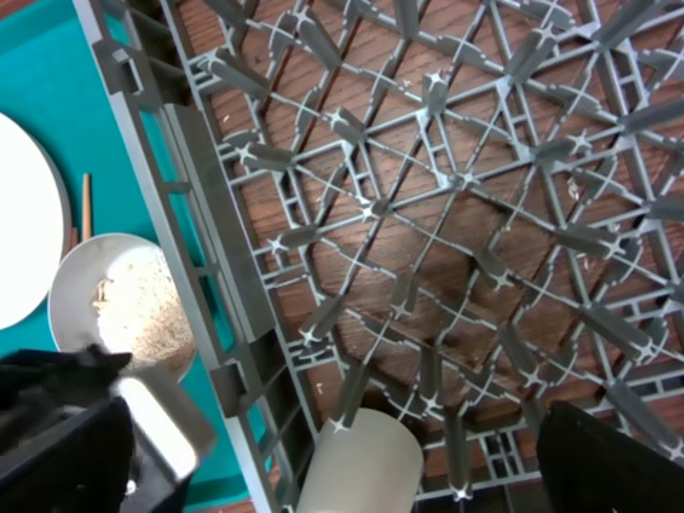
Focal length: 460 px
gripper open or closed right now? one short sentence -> The gripper looks open, with its black fingers spread well apart.
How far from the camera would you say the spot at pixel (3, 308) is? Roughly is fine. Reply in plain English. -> Maybe 38 centimeters.
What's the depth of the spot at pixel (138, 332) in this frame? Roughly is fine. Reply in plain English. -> Maybe 35 centimeters.
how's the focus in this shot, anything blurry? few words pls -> rack mostly sharp, black gripper parts blurry
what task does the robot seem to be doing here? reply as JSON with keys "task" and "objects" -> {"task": "probably loading dishes into a rack", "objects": ["dish rack", "cup", "bowl", "plate"]}
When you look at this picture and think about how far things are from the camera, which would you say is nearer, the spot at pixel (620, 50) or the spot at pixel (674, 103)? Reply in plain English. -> The closer one is the spot at pixel (674, 103).
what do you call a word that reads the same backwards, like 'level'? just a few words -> a palindrome
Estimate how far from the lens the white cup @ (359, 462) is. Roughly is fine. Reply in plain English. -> Looks like 28 centimeters.
